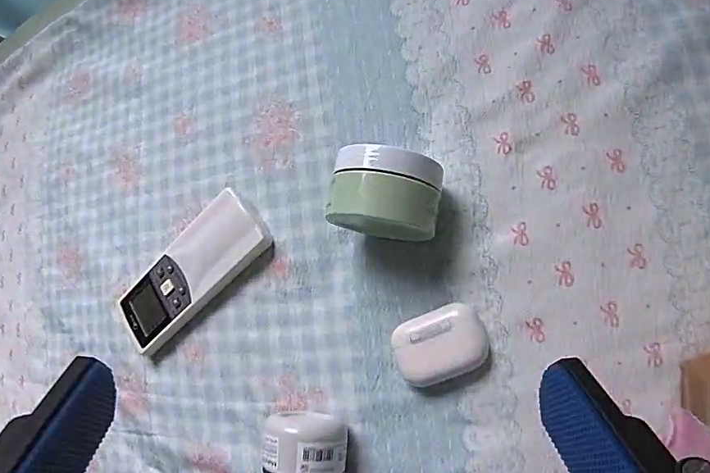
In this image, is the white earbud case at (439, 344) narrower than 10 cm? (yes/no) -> yes
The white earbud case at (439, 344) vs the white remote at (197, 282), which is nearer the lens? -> Comparing how far the white earbud case at (439, 344) and the white remote at (197, 282) are from the camera, the nearer is the white earbud case.
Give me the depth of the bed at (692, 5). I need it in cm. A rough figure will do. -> The z-distance from the camera to the bed at (692, 5) is 26 cm.
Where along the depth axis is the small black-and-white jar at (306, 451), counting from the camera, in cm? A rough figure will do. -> The depth of the small black-and-white jar at (306, 451) is 29 cm.
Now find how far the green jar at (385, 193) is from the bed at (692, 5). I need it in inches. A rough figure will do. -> Going straight from the bed at (692, 5) to the green jar at (385, 193) covers 11 in.
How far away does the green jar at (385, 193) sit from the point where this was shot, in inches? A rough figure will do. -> The distance between the lens and the green jar at (385, 193) is 11 in.
